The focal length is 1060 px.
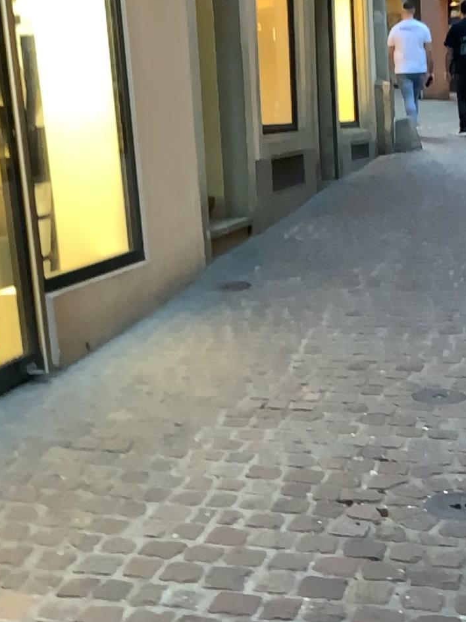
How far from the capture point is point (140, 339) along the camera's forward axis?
15.0 feet

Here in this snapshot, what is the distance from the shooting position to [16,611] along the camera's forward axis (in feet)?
7.59

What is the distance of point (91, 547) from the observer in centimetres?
260

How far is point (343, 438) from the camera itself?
10.7ft

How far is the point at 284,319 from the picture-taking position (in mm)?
4787

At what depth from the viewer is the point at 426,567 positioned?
7.94ft

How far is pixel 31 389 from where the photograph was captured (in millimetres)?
3889

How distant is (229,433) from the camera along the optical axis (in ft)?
11.0
